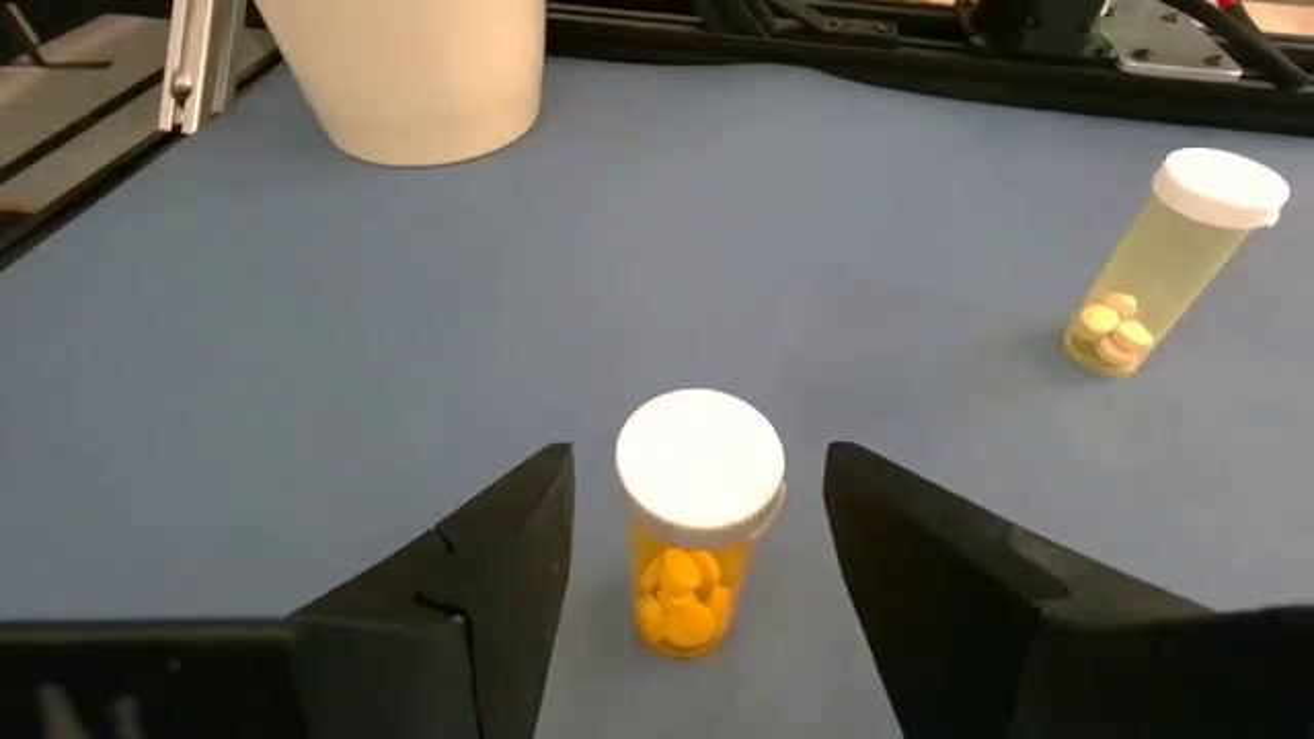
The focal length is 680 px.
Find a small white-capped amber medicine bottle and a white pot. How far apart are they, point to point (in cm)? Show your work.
Small white-capped amber medicine bottle: at (701, 452), depth: about 10.7 cm
White pot: at (417, 70), depth: about 24.5 cm
Gap across the image: about 15.4 cm
Depth gap = 24.5 - 10.7 = 13.8 cm
Straight-line distance = sqrt(gap across the image^2 + depth gap^2) = sqrt(15.4^2 + 13.8^2) = 20.7 cm
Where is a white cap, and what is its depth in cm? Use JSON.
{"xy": [1216, 185], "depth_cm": 16.4}
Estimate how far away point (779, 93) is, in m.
0.33
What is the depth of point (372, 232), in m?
0.24
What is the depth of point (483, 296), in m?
0.22
